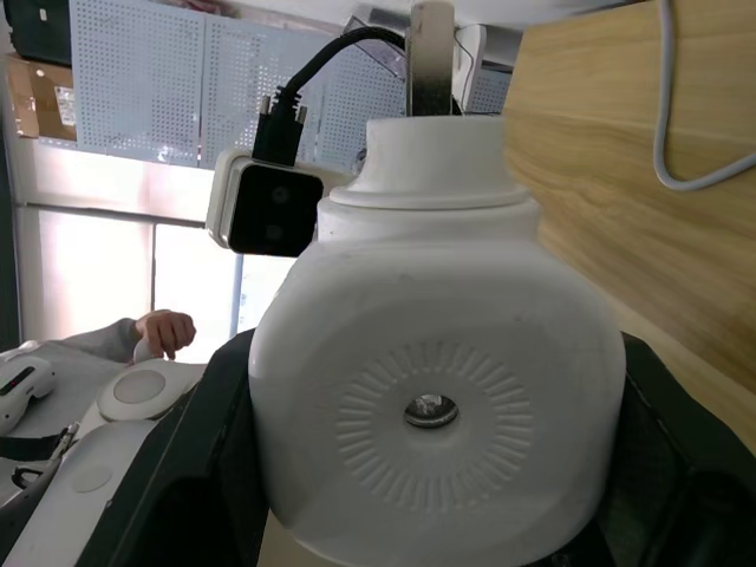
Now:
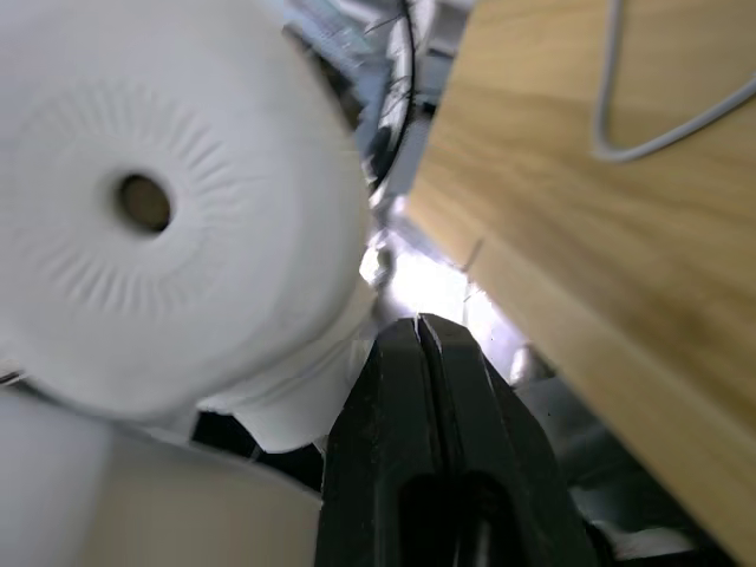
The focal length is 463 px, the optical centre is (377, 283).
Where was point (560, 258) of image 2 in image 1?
[632, 283]
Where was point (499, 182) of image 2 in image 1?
[564, 208]
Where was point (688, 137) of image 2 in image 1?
[750, 167]
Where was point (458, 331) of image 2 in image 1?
on the gripper
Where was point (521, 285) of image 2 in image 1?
hidden
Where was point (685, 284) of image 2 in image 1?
out of view
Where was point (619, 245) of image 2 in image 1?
[690, 270]
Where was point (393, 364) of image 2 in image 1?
on the gripper
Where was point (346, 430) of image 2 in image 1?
on the gripper
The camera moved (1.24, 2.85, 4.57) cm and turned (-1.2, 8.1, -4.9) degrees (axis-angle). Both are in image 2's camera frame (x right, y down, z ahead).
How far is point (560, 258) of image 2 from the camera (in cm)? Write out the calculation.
Same point in image 1: (632, 283)
Lens distortion: small
Without the rotation = (632, 283) rotated by (1.2, -8.1, 4.9) degrees = (552, 291)
Parallax in y = 291 − 258 = 33 px
Pixels from centre = 291 − 283 = 8 px
Depth = (focal length × move down − pixels from centre × move ahead) ÷ parallax = (463 × 2.85 − 8 × 4.57) ÷ 33 = (1319.55 − 36.56) ÷ 33 = 1282.99 ÷ 33 = 38.9 cm
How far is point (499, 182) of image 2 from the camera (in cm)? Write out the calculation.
Same point in image 1: (564, 208)
Lens distortion: small
Without the rotation = (564, 208) rotated by (1.2, -8.1, 4.9) degrees = (498, 215)
Parallax in y = 215 − 182 = 33 px
Pixels from centre = 215 − 283 = -68 px
Depth = (focal length × move down − pixels from centre × move ahead) ÷ parallax = (463 × 2.85 − (-68) × 4.57) ÷ 33 = (1319.55 − (-310.76)) ÷ 33 = 1630.31 ÷ 33 = 49.4 cm
